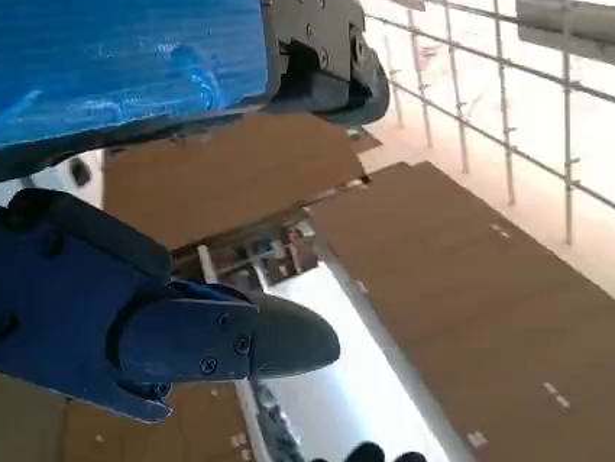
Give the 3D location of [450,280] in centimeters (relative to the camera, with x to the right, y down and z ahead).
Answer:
(62.0, 21.2, 250.7)

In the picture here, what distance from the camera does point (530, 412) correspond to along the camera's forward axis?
190.7cm

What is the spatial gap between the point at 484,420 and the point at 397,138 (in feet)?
8.580

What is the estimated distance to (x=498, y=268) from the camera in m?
2.484

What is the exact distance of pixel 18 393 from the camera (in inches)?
81.52

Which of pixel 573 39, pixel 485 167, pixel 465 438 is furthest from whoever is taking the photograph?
pixel 485 167

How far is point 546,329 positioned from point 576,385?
0.867 feet

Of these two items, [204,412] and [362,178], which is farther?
[362,178]

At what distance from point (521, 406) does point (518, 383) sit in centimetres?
9.4

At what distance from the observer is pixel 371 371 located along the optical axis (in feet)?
8.172

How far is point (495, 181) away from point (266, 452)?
226.1 centimetres

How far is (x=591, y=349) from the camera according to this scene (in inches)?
80.25

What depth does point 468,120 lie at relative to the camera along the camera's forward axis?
3.732m

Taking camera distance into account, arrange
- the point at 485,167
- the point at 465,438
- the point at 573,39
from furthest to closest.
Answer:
the point at 485,167
the point at 573,39
the point at 465,438

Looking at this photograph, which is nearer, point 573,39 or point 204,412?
point 204,412

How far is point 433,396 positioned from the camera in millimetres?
2058

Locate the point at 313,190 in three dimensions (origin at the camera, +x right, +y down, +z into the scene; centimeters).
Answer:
(3.2, -24.2, 338.4)

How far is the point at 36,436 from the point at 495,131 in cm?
294.5

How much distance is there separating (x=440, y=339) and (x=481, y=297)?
0.270m

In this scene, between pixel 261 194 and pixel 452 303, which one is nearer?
pixel 452 303

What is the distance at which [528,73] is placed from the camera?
3.162m

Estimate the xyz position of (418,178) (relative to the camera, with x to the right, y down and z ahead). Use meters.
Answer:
(0.622, -0.294, 3.213)

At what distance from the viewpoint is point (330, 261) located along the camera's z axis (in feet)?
9.853
